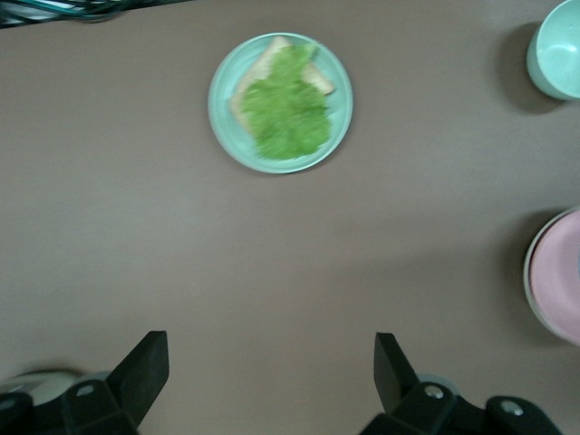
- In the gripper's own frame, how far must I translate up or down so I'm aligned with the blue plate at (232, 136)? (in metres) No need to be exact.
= up 0.15
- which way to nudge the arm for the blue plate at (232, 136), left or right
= left
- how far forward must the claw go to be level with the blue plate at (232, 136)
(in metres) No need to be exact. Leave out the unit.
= 0.36
